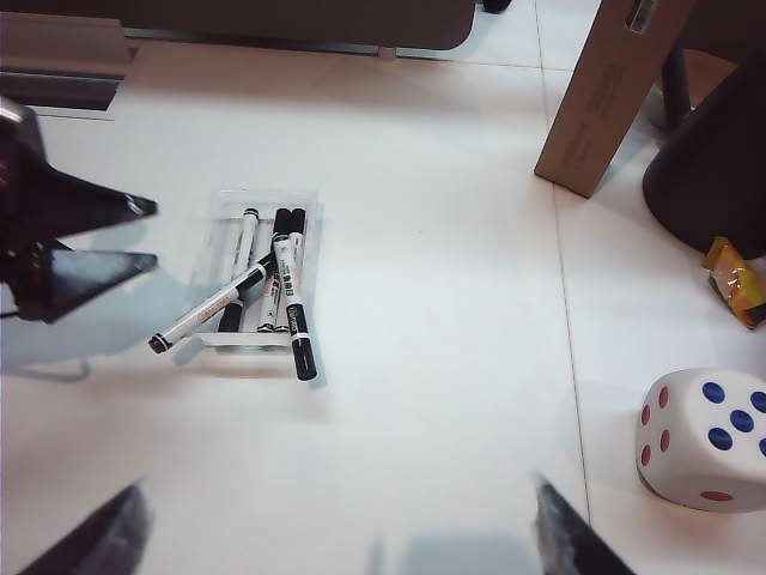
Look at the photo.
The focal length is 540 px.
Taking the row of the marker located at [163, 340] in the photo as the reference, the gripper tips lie below it.
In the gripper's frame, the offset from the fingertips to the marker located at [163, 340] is 0.173 meters to the left, 0.177 meters down and 0.274 meters forward.
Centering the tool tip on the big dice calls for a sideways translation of 0.212 meters to the right.
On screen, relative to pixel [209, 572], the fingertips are higher.
